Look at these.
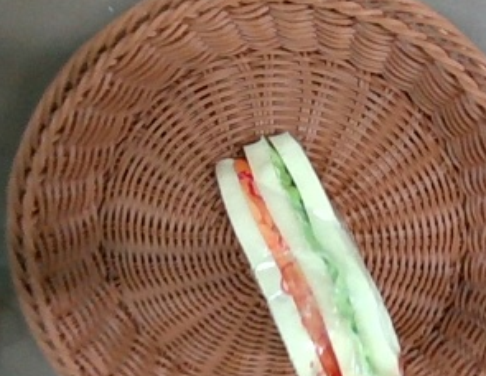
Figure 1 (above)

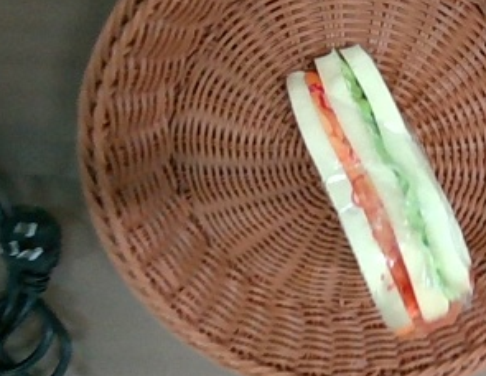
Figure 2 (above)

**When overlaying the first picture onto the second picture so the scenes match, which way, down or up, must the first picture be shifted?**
up

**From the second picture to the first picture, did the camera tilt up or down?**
up

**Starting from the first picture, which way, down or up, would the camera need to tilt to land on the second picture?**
down

